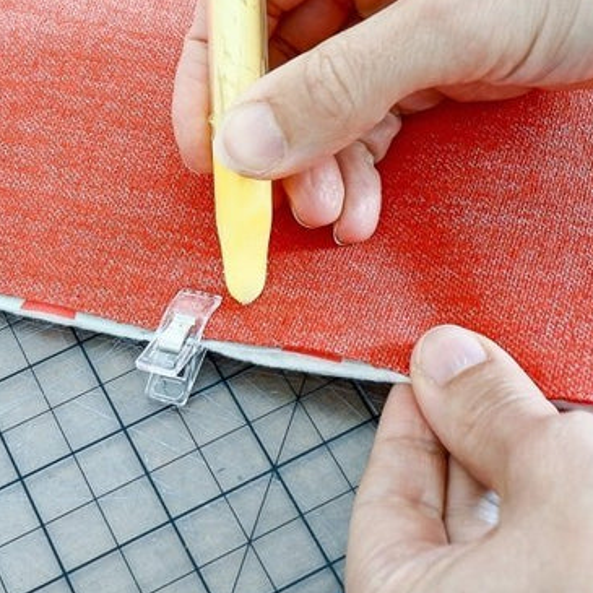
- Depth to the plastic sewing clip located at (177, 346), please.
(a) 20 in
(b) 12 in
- (a) 20 in
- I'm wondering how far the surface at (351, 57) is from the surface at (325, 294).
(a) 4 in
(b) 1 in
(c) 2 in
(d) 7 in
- (c) 2 in
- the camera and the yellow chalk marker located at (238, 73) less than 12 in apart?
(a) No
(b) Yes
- (a) No
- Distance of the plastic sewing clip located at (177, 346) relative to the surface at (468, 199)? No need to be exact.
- 3 in.
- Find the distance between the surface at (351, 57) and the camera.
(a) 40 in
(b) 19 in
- (b) 19 in
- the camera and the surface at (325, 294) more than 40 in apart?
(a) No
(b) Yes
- (a) No
